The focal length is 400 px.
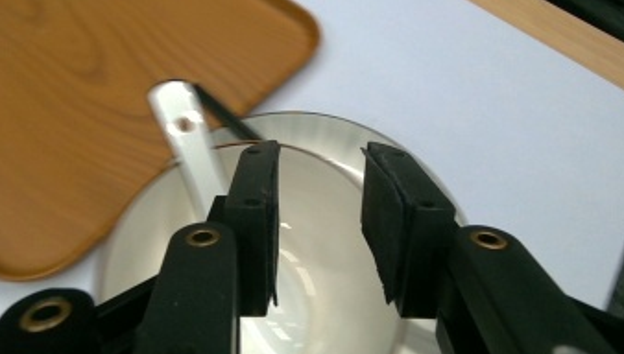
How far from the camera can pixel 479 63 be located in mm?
326

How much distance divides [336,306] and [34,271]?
156mm

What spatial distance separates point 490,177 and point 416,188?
0.218 m

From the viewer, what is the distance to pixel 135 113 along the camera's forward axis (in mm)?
251

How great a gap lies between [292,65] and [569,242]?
0.712 feet

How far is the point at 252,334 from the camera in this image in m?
0.179

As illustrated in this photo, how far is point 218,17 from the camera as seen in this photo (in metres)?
0.299

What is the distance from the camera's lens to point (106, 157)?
0.768 ft

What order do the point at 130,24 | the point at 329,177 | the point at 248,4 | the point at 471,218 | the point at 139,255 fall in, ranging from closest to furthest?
the point at 139,255 < the point at 329,177 < the point at 471,218 < the point at 130,24 < the point at 248,4

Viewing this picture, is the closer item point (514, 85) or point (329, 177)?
point (329, 177)

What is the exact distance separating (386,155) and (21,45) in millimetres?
286

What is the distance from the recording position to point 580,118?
318 millimetres

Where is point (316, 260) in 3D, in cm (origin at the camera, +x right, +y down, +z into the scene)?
(0.2, 4.2, 20.5)

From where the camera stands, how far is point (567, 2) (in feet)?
4.489

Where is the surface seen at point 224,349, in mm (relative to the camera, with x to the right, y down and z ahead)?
(-11, 21, 49)

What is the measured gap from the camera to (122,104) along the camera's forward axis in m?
0.252

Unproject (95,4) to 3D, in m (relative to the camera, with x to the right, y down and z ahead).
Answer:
(-0.164, -0.130, 0.286)

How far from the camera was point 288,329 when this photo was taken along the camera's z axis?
185 millimetres

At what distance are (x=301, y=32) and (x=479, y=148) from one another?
0.155 m

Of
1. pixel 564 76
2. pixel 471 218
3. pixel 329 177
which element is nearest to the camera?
pixel 329 177

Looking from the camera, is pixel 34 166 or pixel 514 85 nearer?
pixel 34 166

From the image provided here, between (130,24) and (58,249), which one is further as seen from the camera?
(130,24)

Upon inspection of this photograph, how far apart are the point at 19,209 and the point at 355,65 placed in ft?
0.784
